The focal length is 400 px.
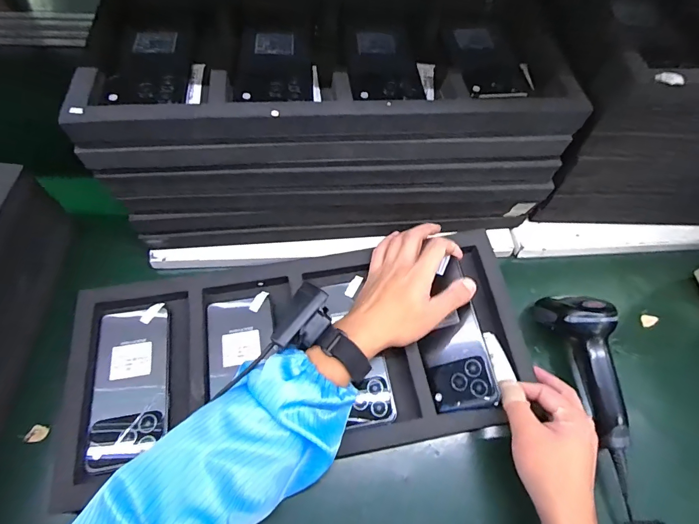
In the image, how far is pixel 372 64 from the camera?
41.1 cm

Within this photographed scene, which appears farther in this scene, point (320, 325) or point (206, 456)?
point (320, 325)

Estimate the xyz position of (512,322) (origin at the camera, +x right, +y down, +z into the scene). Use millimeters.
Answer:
(192, 72, 465)

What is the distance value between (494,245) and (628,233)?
0.667 ft

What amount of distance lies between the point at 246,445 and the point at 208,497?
43mm

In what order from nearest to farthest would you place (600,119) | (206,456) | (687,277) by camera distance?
1. (206,456)
2. (600,119)
3. (687,277)

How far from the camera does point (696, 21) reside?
1.500 ft

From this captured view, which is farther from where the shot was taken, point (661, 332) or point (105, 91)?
point (661, 332)

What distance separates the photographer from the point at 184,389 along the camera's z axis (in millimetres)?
419

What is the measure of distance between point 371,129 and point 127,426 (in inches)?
15.23

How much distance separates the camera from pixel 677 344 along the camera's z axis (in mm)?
519

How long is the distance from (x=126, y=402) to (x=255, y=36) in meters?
0.409

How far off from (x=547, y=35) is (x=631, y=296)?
356 millimetres

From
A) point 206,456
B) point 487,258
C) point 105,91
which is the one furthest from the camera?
point 487,258

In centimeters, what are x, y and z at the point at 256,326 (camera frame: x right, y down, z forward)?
(-10.7, 7.5, 45.7)

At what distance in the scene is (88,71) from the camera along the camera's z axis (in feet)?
1.201

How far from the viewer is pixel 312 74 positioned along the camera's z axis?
407mm

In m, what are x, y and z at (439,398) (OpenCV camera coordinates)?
(0.098, 0.148, 0.428)

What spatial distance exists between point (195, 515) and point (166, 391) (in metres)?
0.156

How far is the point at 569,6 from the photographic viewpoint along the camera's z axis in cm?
47.9

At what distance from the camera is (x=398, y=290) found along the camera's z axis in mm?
411

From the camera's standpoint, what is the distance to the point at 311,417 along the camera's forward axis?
0.349 metres

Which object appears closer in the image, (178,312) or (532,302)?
(178,312)
